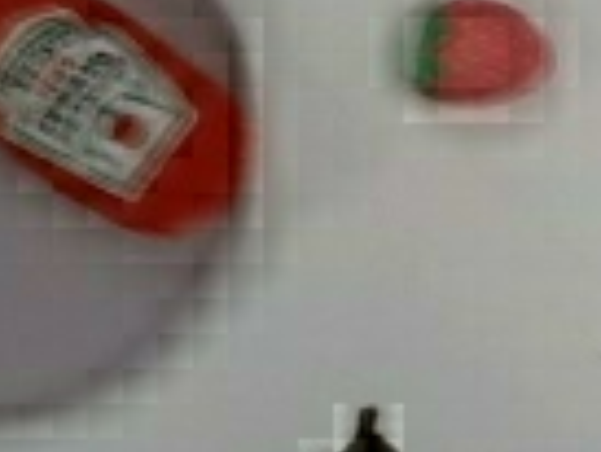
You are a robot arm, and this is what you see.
| the spot at pixel (x=199, y=32) depth (from camera) | 48cm |
| distance between the spot at pixel (x=533, y=392) and the spot at pixel (x=436, y=72) | 12cm |
| the spot at pixel (x=432, y=357) z-depth | 47cm |
| Euclidean the spot at pixel (x=199, y=32)–the spot at pixel (x=326, y=160) | 6cm |
| the spot at pixel (x=559, y=432) depth estimate | 47cm |
